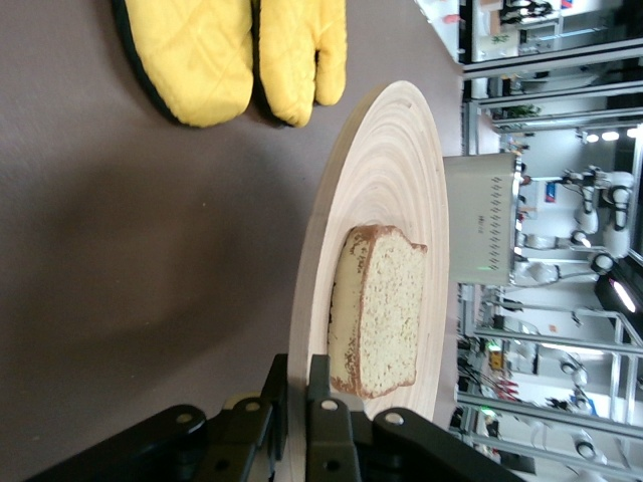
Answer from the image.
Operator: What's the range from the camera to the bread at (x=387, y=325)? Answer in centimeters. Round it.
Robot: 24
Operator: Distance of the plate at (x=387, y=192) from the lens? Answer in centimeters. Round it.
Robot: 26
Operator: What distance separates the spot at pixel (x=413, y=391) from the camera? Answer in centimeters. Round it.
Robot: 31
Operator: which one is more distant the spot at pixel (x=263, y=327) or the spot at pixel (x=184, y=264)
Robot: spot at pixel (x=263, y=327)
